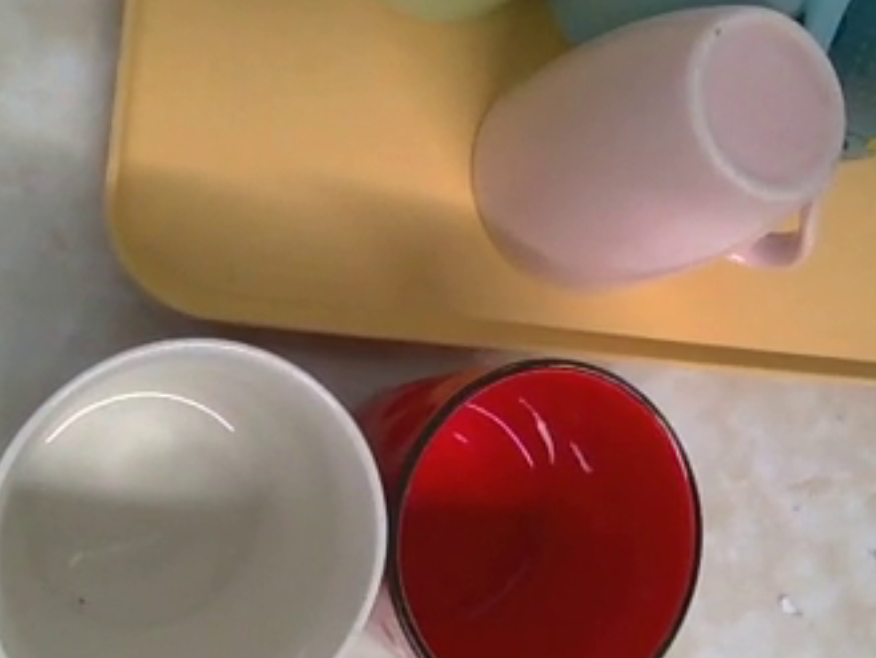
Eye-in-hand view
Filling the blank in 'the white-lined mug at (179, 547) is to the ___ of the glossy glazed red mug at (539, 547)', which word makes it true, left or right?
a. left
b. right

a

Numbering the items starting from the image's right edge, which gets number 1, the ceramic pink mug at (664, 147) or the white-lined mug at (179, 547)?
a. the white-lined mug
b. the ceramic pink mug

b

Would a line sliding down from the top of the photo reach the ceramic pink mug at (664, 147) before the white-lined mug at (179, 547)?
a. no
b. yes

b

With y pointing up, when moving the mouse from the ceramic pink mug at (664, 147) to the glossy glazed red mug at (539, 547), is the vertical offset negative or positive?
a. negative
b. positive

a

